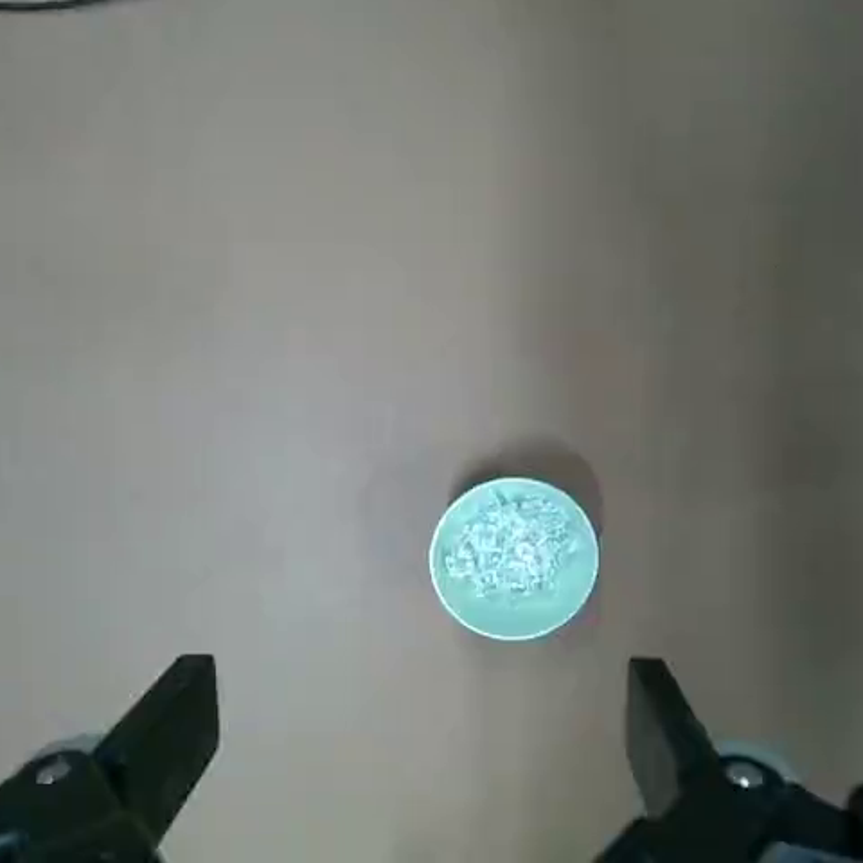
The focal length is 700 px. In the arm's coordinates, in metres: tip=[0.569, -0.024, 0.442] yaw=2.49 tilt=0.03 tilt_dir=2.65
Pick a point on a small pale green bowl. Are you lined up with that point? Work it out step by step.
Small pale green bowl: pixel (525, 619)
Going straight down, the gripper lands at: (447, 437)
Gap right in the image ≈ 0.065 m
Gap up in the image ≈ -0.151 m
Image right, in the arm's axes = (cos(yaw), sin(yaw)) = (cos(2.49), sin(2.49)) = (-0.795, 0.606)
Image up, in the arm's axes = (-sin(yaw), cos(yaw)) = (-0.606, -0.795)
Move = gap right × image right + gap up × image up = 0.065 × (-0.795, 0.606) + (-0.151) × (-0.606, -0.795) = (0.040, 0.159) m
Goal = tip + move = (0.569, -0.024) + (0.040, 0.159) = (0.609, 0.135) m
Distance to move = √(0.040² + 0.159²) = 0.164 m
Lined up (within 0.02 m)? 0.164 ≥ 0.02, so no
